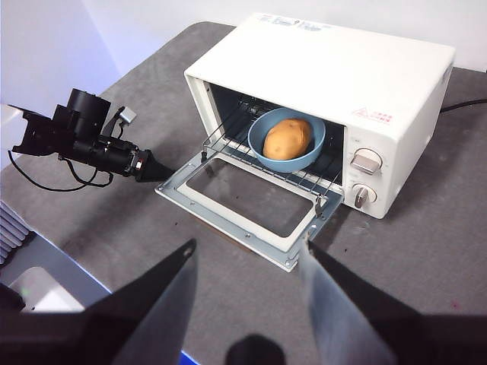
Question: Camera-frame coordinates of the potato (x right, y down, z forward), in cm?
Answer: [5.9, -6.4, 51.3]

